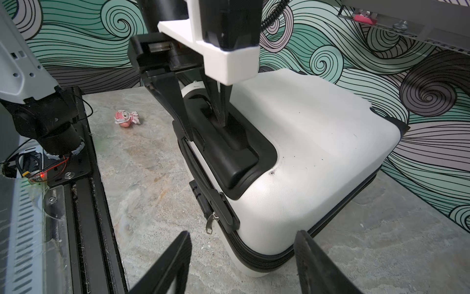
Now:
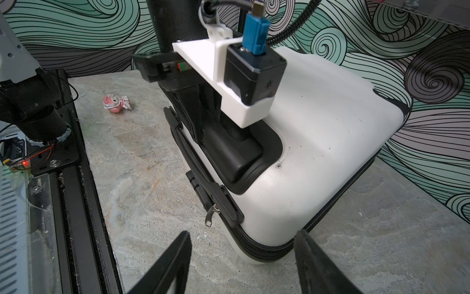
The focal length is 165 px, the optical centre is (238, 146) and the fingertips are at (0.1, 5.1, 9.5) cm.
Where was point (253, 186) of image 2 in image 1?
[248, 191]
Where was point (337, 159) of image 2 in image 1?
[330, 169]
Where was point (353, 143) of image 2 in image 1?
[347, 157]
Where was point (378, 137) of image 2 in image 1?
[374, 151]
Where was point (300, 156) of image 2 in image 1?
[293, 165]
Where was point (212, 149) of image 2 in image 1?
[210, 156]
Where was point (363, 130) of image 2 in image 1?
[357, 144]
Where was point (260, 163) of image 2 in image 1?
[255, 170]
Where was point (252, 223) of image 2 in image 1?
[248, 229]
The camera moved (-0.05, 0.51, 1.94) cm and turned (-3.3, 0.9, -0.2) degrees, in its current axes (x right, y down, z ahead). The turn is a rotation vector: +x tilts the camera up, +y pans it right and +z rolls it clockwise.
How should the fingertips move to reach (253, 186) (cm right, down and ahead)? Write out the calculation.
Match in image 1: (248, 191)
Lens distortion: small
Corrected for the turn = (248, 191) rotated by (3.3, -0.9, 0.2) degrees = (245, 181)
Parallax in x = 245 - 253 = -8 px, too small to triangulate
Depth by eye ≈ 17.4 cm
Right of the camera ≈ 1.6 cm
Down from the camera ≈ 4.0 cm
Offset = (right, down, depth) - fingertips = (1.6, 4.0, 17.4) - (0.1, 5.1, 9.5) = (1.5, -1.1, 7.9) cm
Would the fingertips close on that exact spot? no
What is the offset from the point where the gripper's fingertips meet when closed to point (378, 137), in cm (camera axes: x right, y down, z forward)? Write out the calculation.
Match in image 1: (374, 151)
Lens distortion: small
Corrected for the turn = (374, 151) rotated by (3.3, -0.9, 0.2) degrees = (370, 142)
Parallax in x = 370 - 378 = -8 px, too small to triangulate
Depth by eye ≈ 22.5 cm
Right of the camera = (x - centre x) · depth / focal length = (378 - 238) · 22.5 / 165 = 19.1 cm
Down from the camera = (y - centre y) · depth / focal length = (137 - 146) · 22.5 / 165 = -1.2 cm
Offset = (right, down, depth) - fingertips = (19.1, -1.2, 22.5) - (0.1, 5.1, 9.5) = (19.0, -6.3, 13.0) cm
Would the fingertips close on that exact spot? no
